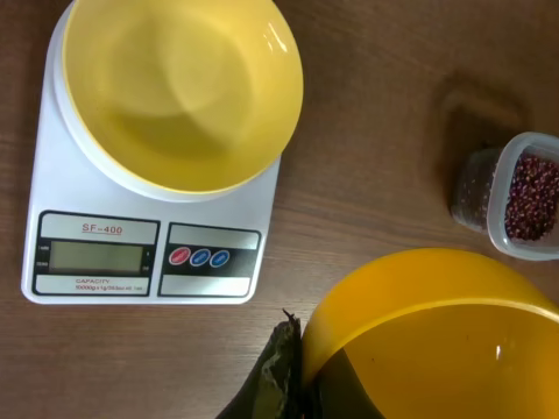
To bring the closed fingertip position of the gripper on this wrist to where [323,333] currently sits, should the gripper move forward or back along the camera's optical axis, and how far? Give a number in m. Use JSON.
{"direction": "back", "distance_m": 0.017}

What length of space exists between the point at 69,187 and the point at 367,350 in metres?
0.210

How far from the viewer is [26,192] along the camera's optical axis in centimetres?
25.1

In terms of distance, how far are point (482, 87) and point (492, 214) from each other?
0.513 feet

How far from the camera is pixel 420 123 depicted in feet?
1.205

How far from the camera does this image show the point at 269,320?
1.088ft

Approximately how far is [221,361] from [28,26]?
271 millimetres

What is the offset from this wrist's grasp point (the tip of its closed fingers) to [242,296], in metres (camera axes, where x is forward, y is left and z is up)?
(0.207, 0.036, -0.034)

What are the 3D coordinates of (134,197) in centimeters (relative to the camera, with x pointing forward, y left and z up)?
(25.3, 9.3, 0.8)

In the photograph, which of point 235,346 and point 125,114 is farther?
point 235,346

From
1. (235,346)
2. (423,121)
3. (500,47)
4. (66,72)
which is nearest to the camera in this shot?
(66,72)

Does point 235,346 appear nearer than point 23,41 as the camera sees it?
No

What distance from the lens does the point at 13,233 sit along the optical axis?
0.825 ft

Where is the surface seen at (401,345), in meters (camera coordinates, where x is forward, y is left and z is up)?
(0.100, -0.033, -0.037)

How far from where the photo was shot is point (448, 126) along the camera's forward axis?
15.07 inches

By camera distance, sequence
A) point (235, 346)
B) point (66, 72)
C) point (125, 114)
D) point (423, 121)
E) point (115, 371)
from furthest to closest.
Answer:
point (423, 121) > point (235, 346) > point (115, 371) > point (125, 114) > point (66, 72)

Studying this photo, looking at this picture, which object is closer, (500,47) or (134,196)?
(134,196)

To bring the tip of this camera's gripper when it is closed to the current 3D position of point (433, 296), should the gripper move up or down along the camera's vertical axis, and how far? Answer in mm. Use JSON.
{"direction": "up", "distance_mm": 17}

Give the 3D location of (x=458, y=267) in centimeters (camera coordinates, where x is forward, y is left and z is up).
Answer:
(8.0, -3.9, -1.3)

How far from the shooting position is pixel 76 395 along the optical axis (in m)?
0.280

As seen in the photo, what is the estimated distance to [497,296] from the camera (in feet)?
0.232

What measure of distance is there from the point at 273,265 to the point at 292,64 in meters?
0.171

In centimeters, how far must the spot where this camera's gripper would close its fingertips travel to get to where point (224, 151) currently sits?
17.5

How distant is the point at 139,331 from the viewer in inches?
11.43

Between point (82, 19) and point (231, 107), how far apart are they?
94 mm

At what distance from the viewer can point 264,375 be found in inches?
2.64

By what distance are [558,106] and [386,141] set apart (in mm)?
284
